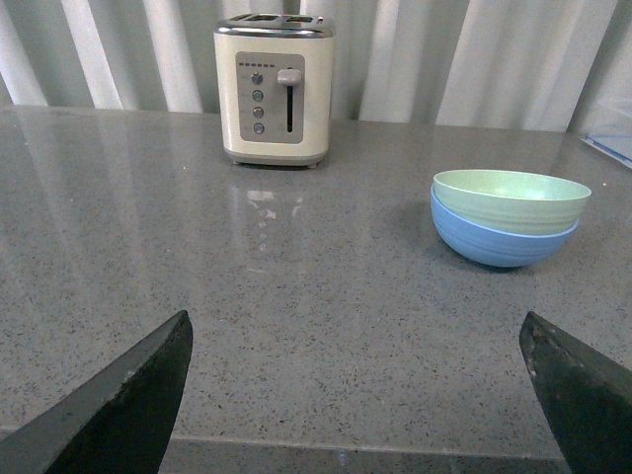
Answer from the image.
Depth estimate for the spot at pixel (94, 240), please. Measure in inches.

~15.5 in.

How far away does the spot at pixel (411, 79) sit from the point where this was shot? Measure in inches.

~29.6 in.

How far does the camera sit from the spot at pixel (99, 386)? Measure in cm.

~7.1 cm.

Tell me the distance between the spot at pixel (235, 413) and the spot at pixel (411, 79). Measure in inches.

~27.6 in.

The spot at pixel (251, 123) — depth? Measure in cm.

~51.5 cm.

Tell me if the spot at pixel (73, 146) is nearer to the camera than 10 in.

No.

